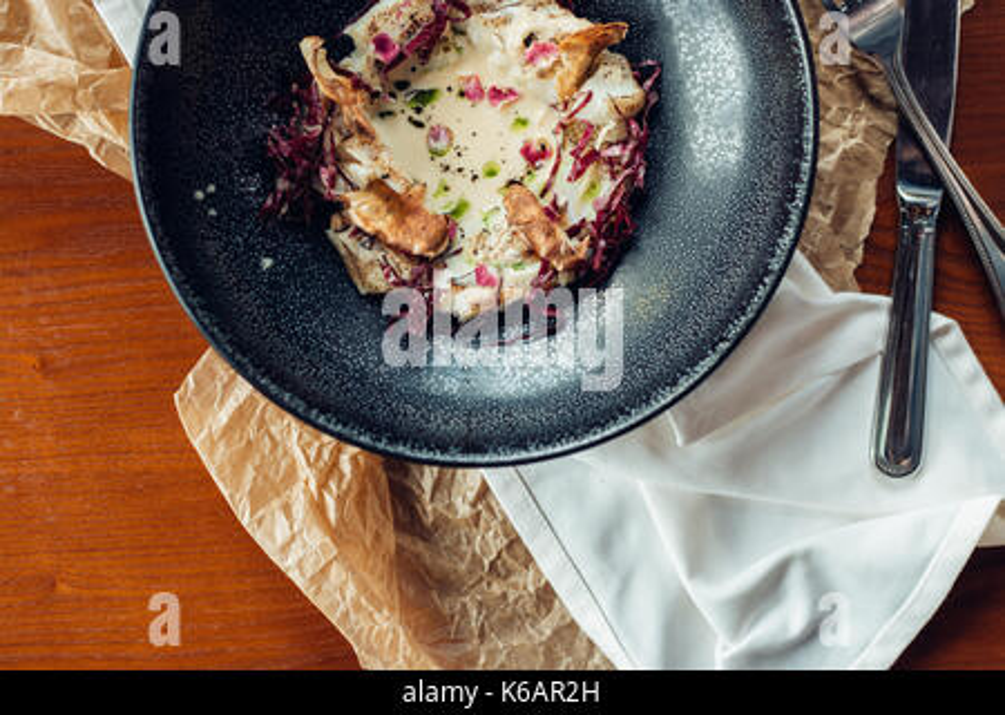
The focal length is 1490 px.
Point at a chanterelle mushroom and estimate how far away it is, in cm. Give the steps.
Position in the image: (398, 220)
Edges: (342, 195), (447, 242)
Size in the image = √((447 - 342)² + (242 - 195)²) = 115 px
Physical size ≈ 4.1 cm
Distance = focal length · physical size / size in the image = 1490 · 4.1 / 115 = 53.1 cm
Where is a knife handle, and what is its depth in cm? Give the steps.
Position in the image: (907, 347)
Edges: (894, 477), (921, 206)
Size in the image = √((921 - 894)² + (477 - 206)²) = 272 px
Physical size ≈ 10.3 cm
Distance = focal length · physical size / size in the image = 1490 · 10.3 / 272 = 56.4 cm
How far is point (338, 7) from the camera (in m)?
0.553
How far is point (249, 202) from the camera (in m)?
0.533
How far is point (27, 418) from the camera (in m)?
0.579
